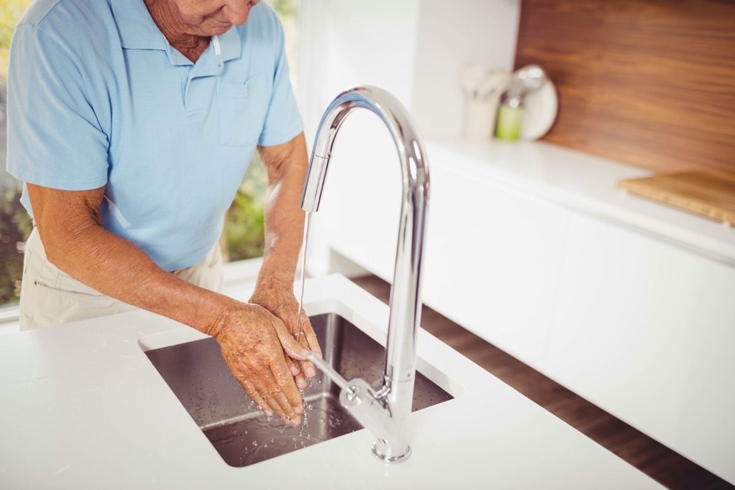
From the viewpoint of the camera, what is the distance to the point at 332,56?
310 cm

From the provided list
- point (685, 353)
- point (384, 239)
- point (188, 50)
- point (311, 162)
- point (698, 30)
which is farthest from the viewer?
point (384, 239)

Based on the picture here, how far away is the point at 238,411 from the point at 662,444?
1647 millimetres

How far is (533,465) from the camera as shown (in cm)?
92

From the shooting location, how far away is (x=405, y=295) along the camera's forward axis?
2.63ft

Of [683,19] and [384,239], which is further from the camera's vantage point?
[384,239]

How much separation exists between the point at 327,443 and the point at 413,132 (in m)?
0.44

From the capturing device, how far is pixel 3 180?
8.30ft

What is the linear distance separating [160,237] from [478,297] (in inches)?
54.0

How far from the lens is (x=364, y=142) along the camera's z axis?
2.96m

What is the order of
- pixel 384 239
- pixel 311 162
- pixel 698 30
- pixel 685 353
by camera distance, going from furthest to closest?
pixel 384 239
pixel 698 30
pixel 685 353
pixel 311 162

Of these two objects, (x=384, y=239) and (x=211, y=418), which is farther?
(x=384, y=239)

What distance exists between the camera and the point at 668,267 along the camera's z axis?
1.90 meters

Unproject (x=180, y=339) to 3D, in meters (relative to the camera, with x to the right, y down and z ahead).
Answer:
(-0.32, 0.16, 1.20)

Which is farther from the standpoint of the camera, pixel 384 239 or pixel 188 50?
pixel 384 239

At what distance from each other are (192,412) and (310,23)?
2.32 m

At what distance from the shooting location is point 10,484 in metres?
0.82

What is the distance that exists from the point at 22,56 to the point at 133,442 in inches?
25.9

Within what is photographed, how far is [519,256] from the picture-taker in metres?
2.32

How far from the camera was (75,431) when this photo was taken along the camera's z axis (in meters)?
0.91

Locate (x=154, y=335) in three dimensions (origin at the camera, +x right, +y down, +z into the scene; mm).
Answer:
(-356, 151, 1173)

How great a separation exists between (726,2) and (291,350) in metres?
1.95

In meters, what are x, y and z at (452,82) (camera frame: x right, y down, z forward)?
(0.35, -0.67, 2.88)
